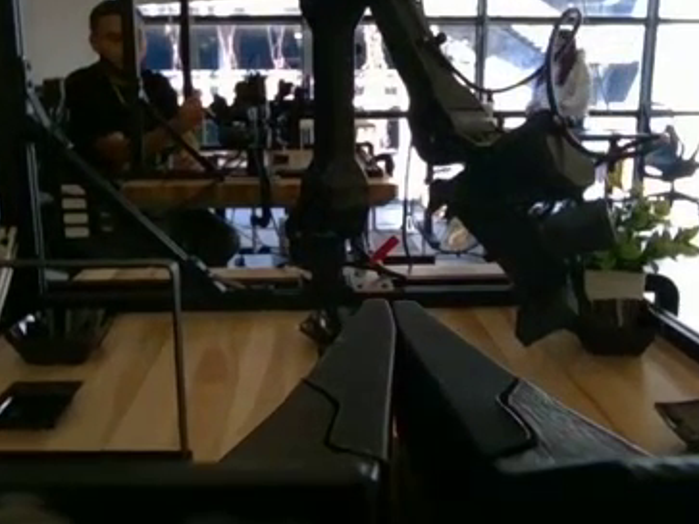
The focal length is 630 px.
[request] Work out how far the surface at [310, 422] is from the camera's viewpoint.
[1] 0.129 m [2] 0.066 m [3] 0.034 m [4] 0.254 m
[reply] 2
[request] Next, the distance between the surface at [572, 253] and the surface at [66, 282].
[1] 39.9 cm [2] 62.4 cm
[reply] 2
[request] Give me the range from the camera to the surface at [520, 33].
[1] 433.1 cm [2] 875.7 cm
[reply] 1
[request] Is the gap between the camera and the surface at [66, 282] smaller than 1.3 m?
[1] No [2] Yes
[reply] 2
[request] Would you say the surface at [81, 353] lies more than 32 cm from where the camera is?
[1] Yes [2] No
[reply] 1
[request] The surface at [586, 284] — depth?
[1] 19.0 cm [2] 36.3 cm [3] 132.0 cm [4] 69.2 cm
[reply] 4
